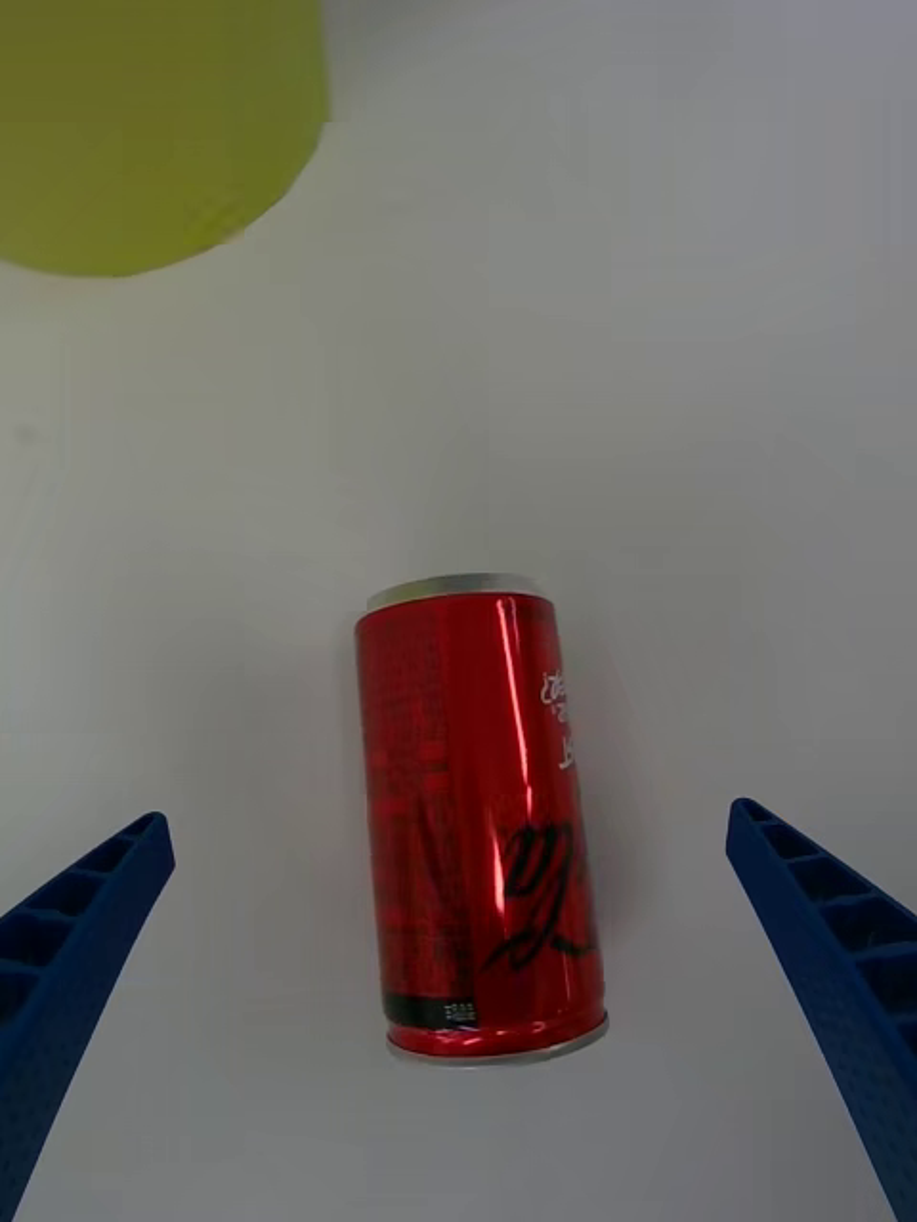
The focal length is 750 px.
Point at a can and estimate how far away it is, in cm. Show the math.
Position in the image: (484, 831)
Endpoints: (459, 574), (498, 1060)
Apparent span = √((498 - 459)² + (1060 - 574)²) = 488 px
Actual span ≈ 10.4 cm
Depth = focal length · actual span / apparent span = 750 · 10.4 / 488 = 16.0 cm
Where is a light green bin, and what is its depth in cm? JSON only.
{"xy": [155, 125], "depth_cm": 20.6}
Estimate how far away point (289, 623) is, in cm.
22.5
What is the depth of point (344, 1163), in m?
0.19
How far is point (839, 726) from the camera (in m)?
0.21
